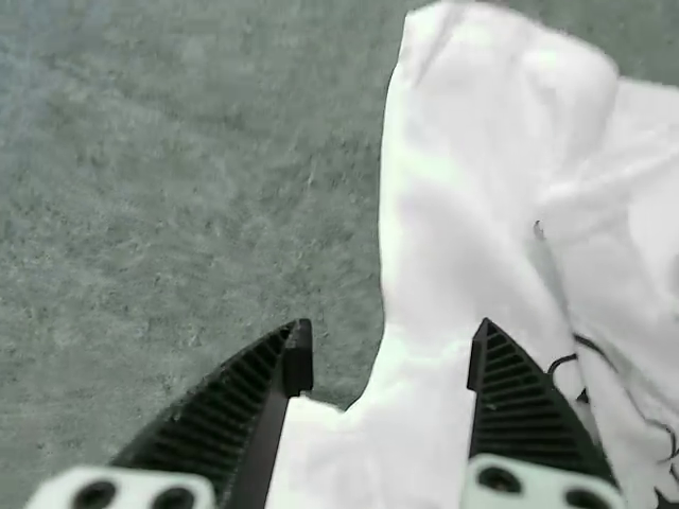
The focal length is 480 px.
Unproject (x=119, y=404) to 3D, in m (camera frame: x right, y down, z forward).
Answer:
(-0.095, 0.070, 0.220)

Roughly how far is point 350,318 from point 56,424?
142 mm

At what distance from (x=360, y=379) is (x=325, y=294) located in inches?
1.66

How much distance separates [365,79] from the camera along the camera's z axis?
0.225 metres

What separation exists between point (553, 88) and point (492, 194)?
5.7 centimetres

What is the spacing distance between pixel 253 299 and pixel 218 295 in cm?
1.6

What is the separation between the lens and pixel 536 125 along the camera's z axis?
225mm

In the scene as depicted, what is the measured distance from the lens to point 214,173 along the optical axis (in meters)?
0.224

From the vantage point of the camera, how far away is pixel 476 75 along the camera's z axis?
225 millimetres

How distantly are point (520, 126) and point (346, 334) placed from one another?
126mm

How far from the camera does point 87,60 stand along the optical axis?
0.740 feet

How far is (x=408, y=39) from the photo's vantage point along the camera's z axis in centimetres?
22.5

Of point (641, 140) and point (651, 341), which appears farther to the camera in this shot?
point (641, 140)

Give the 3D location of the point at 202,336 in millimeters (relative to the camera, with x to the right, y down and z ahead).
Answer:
(-58, 40, 222)

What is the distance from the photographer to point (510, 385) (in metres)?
0.100

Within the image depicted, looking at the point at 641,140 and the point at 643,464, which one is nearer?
the point at 643,464

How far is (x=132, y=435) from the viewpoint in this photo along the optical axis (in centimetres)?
22.1

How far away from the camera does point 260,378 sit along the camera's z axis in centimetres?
10.7

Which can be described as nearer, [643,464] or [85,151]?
[643,464]

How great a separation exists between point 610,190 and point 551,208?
0.028 m

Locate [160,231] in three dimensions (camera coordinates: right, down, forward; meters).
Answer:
(-0.077, -0.008, 0.223)
